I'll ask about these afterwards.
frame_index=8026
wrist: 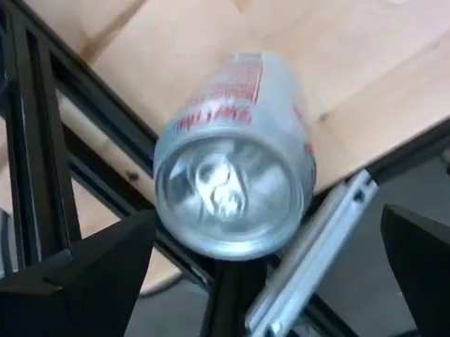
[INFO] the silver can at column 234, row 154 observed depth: 11.0 centimetres
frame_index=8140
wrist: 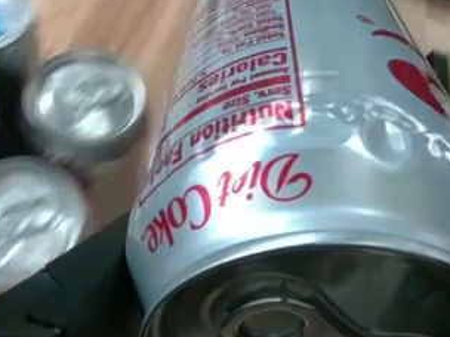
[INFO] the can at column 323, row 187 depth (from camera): 6.4 centimetres
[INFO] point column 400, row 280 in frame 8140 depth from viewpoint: 6.9 centimetres
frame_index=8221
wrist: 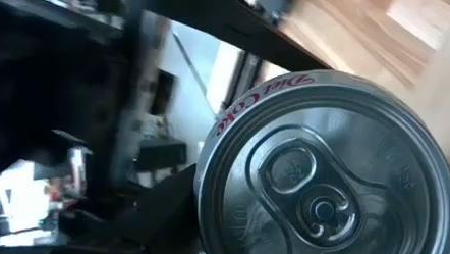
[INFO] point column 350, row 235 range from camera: 6.9 centimetres
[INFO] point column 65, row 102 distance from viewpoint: 13.7 centimetres
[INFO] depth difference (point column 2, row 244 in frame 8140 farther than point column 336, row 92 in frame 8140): 11.8 centimetres
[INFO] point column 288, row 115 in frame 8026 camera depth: 11.9 centimetres
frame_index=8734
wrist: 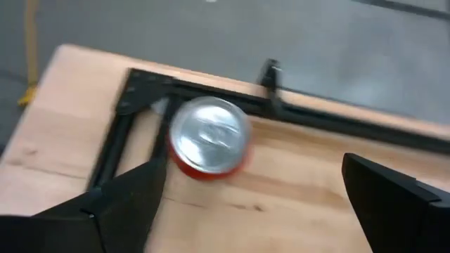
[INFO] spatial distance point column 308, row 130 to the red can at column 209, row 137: 18.1 centimetres
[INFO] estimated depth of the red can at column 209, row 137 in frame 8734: 16.7 centimetres
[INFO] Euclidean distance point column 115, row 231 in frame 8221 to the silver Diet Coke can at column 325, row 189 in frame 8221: 4.3 centimetres
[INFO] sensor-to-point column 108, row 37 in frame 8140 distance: 45.3 centimetres
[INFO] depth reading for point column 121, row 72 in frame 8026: 22.4 centimetres
